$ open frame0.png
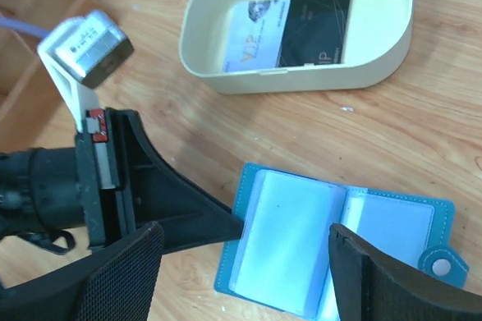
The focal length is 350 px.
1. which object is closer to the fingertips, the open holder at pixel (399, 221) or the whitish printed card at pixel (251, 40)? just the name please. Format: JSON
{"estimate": "open holder"}
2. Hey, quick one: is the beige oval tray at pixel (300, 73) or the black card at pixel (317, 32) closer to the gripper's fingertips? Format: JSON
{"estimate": "beige oval tray"}
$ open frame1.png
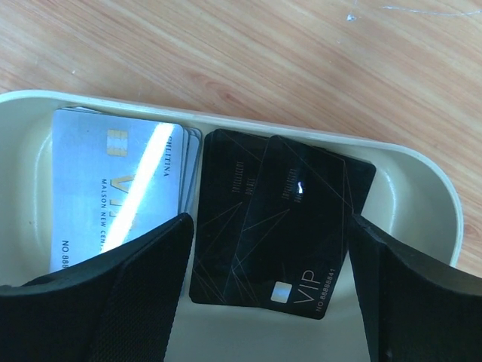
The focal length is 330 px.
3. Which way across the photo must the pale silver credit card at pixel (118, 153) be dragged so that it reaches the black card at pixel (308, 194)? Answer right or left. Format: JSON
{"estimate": "right"}
